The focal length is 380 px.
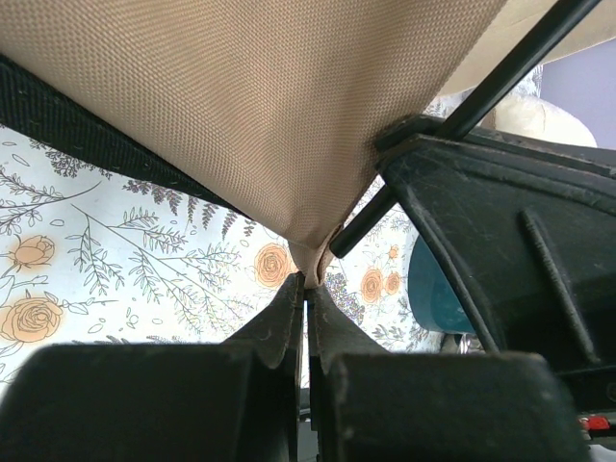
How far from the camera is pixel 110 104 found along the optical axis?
8.3 centimetres

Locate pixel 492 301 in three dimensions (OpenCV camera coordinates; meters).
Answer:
(0.052, 0.019, 0.106)

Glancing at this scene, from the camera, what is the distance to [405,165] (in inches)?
3.46

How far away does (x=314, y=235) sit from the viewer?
121mm

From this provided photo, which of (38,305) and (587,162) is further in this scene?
(38,305)

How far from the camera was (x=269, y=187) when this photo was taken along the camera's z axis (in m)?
0.113

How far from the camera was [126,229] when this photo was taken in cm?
24.8

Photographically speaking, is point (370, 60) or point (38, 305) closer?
point (370, 60)

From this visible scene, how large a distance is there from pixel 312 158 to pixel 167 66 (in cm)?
4.5

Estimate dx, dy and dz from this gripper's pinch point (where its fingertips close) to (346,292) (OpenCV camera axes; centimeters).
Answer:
(4.2, 4.2, 25.3)

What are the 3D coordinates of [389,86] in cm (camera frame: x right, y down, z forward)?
(1.9, -3.6, 9.0)

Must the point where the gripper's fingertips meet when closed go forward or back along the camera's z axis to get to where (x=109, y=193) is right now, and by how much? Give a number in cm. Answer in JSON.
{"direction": "forward", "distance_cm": 9.0}

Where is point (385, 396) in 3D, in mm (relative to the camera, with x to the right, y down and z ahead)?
(6, 13, 31)

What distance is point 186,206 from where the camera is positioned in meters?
0.275

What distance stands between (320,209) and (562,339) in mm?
79

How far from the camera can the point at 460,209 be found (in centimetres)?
9.2

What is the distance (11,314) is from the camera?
0.209 metres

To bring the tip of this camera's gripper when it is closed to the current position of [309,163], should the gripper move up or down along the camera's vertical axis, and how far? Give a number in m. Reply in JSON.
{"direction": "up", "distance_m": 0.040}

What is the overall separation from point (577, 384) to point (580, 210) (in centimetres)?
5.2

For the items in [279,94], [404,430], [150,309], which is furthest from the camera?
[150,309]

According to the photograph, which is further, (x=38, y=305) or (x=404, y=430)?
(x=38, y=305)

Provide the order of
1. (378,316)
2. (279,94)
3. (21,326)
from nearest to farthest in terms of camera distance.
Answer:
(279,94) < (21,326) < (378,316)

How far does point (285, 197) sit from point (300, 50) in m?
0.042

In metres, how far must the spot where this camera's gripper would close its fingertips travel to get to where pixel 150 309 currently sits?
0.160

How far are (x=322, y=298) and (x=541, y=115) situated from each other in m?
0.540

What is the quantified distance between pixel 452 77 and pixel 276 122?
0.392 metres

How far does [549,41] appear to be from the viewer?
76 millimetres
